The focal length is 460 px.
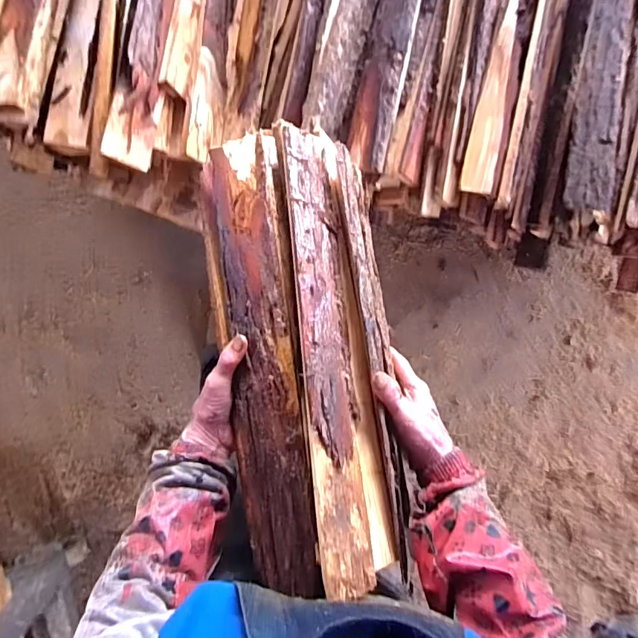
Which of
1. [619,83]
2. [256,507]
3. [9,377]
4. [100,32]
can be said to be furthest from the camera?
[9,377]

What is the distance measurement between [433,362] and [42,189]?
1169 millimetres

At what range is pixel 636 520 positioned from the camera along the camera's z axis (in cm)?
143.5

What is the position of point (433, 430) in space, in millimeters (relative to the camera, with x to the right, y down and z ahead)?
(120, 117, 483)

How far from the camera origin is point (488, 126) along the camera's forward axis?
80.8 centimetres

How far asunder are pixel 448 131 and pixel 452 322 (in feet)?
2.22

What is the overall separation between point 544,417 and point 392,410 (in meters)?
1.16

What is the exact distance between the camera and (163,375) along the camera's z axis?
4.179ft

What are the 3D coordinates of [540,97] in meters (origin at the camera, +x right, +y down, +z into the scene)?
(0.406, -0.404, 0.842)

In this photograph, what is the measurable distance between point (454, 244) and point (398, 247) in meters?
0.17

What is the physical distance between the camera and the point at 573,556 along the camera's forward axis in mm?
1430

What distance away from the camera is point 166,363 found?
50.31 inches

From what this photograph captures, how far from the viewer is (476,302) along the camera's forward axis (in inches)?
54.08

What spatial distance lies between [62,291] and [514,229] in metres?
1.11

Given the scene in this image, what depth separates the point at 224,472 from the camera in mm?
492

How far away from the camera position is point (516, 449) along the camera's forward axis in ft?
4.61

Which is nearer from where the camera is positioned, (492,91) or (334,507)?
(334,507)

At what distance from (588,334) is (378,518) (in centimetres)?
124.3

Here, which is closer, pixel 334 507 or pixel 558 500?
pixel 334 507

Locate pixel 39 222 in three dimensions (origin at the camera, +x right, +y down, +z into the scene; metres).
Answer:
(-0.733, -0.253, 1.211)

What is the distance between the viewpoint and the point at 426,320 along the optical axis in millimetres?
1360

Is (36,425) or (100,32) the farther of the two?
(36,425)

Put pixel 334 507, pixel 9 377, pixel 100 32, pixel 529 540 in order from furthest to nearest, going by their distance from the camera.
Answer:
pixel 529 540, pixel 9 377, pixel 100 32, pixel 334 507
